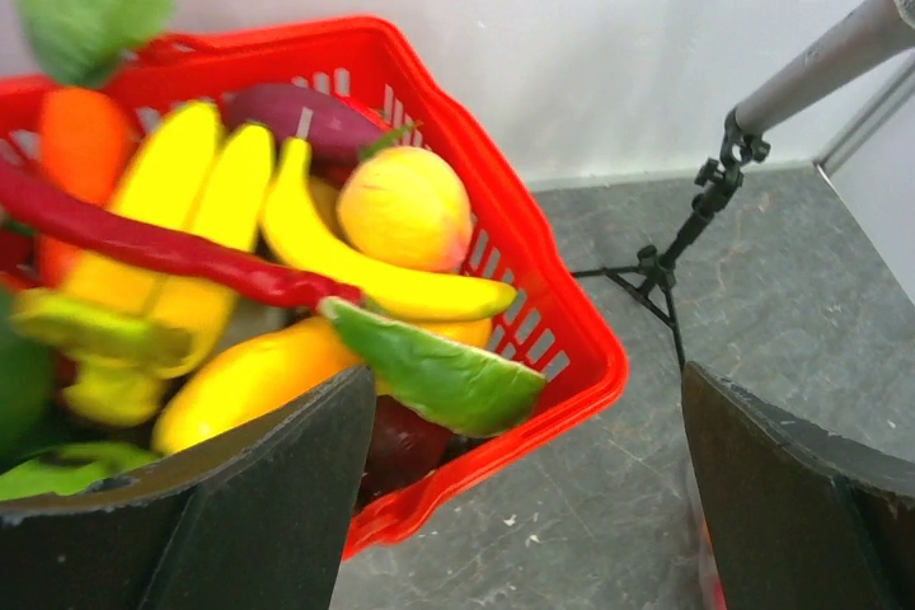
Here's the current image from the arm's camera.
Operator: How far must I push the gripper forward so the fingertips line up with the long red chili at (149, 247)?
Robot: ~0.110 m
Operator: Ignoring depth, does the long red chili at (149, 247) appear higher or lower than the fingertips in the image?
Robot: higher
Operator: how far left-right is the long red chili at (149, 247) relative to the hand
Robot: 0.183 m to the left
